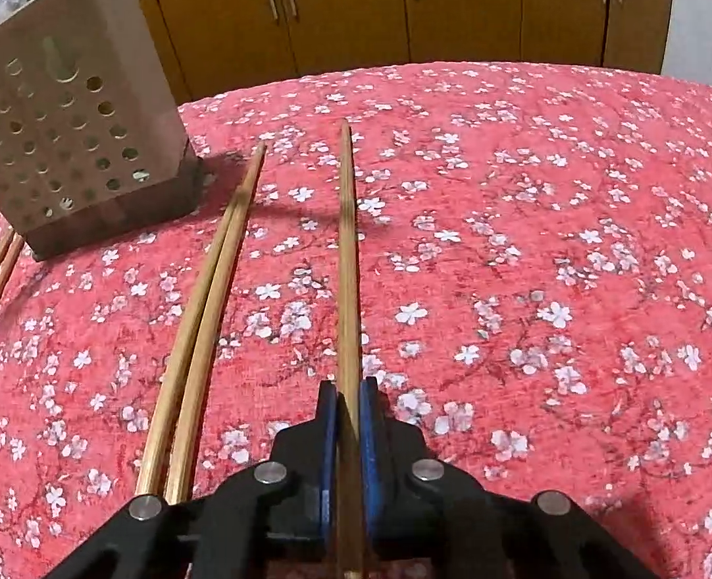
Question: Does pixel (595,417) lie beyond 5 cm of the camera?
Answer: Yes

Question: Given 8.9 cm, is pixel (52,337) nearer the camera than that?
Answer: No

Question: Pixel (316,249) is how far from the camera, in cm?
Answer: Roughly 17.7 cm from the viewpoint.

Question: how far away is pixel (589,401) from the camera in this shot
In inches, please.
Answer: Approximately 4.6 in.

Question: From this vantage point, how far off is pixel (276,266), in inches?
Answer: 6.8 in from the camera.

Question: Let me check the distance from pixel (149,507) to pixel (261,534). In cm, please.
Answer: 2.3 cm

